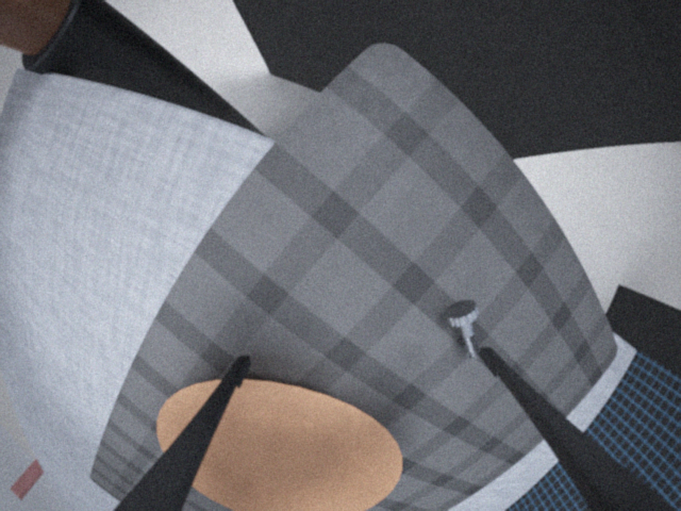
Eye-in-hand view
Query: what sideways move puts the gripper in line with the plate at [287, 449]?
Result: left: 5.0 cm
Query: Would the gripper have to move left or right to meet the bolt at [462, 317]?
Result: right
Query: What's the approach distance from the fingertips to the plate at [287, 449]?
Result: 4.8 cm
Query: How far is pixel [563, 280] displaced sideways from the gripper fingers?
Result: right: 14.9 cm
Query: Left or right: which way must the jaws travel to line up with pixel [223, 200]?
Result: left
